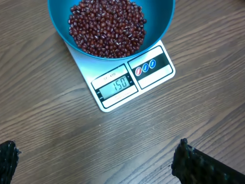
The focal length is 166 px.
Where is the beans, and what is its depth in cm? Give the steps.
Position in the image: (108, 26)
Endpoints: (69, 29), (143, 29)
Size in pixels = 143 - 69 = 74 px
Physical size ~ 12.0 cm
Distance = focal length * physical size / size in pixels = 166 * 12.0 / 74 = 26.9 cm
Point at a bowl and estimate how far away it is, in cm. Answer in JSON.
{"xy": [161, 21], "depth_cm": 23.5}
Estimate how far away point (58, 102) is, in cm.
30.4
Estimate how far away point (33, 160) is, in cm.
29.4
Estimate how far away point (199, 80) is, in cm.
31.1
